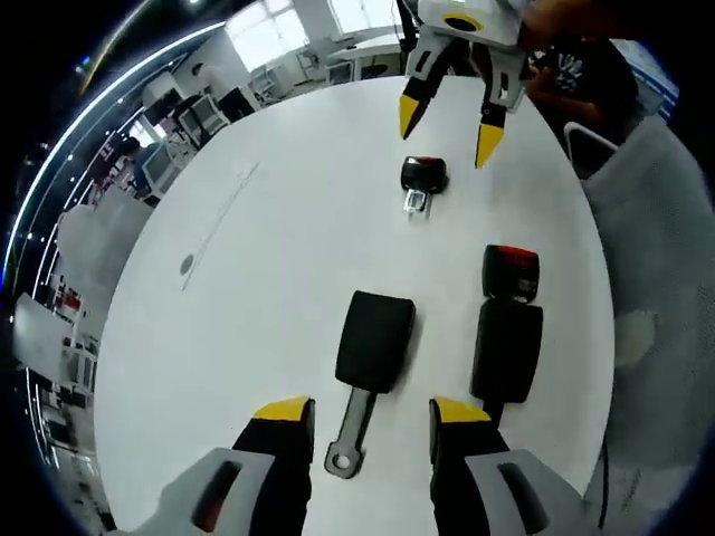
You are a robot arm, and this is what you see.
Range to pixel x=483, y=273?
around 19.3 cm
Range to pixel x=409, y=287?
around 21.5 cm
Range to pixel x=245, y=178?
around 40.5 cm
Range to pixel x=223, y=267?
around 29.5 cm
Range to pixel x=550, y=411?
around 13.2 cm
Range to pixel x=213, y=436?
around 18.7 cm
